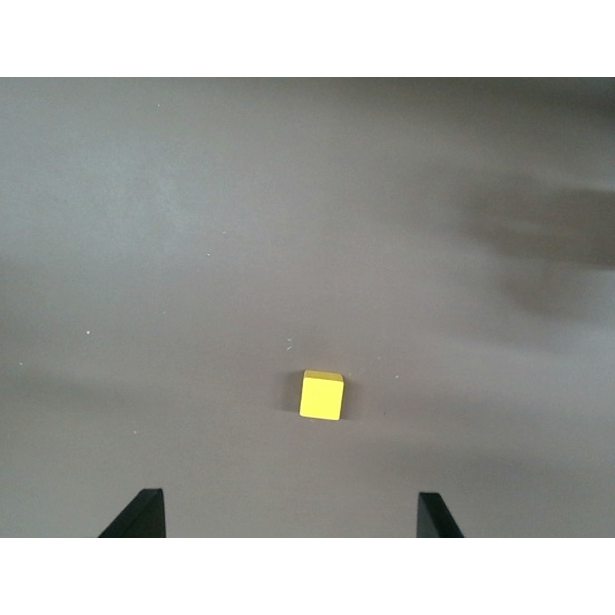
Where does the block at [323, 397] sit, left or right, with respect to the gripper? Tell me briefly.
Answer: Right, that's it.
